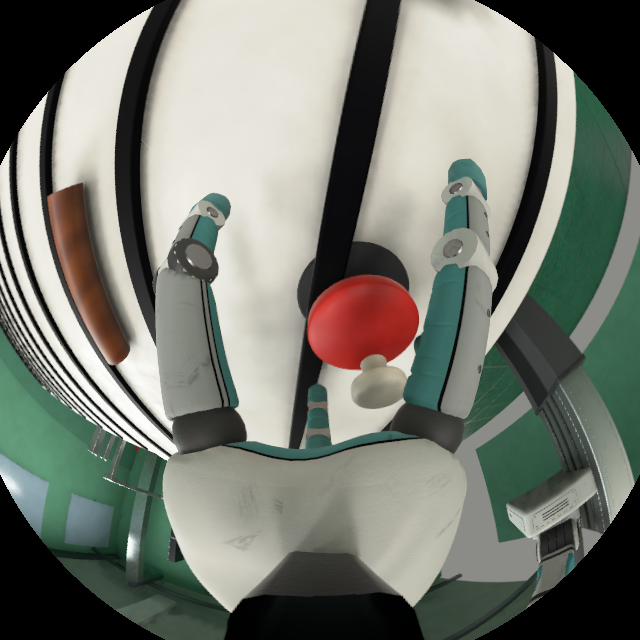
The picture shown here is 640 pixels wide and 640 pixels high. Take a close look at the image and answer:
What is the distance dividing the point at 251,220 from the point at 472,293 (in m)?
0.147

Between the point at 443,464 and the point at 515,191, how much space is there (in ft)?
0.756

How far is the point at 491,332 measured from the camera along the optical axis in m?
0.220

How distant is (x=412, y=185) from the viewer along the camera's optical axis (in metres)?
0.125

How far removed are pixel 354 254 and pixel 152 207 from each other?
174 mm

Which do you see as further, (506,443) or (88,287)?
(506,443)

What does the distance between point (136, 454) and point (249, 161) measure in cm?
642.6

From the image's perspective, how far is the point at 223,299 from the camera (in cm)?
18.3

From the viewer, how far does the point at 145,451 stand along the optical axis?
3.313m

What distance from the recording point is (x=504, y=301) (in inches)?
7.46

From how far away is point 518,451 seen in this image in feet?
10.515

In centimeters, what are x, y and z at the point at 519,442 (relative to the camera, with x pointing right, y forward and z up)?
(542.4, 329.5, -333.1)

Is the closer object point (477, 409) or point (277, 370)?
point (277, 370)

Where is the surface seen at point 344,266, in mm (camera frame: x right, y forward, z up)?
(18, 152, 39)

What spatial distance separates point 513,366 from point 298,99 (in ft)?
3.032

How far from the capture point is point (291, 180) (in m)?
0.124

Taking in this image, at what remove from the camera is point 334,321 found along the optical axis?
13.1 cm

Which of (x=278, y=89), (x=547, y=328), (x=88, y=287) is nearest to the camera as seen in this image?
(x=278, y=89)

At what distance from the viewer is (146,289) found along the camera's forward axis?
15.4cm

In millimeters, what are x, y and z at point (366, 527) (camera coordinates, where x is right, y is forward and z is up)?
(7, 21, -31)

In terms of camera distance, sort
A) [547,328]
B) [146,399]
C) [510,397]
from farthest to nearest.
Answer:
[510,397] > [547,328] > [146,399]

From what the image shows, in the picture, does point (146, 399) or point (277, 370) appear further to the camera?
point (146, 399)

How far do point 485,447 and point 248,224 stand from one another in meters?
7.939
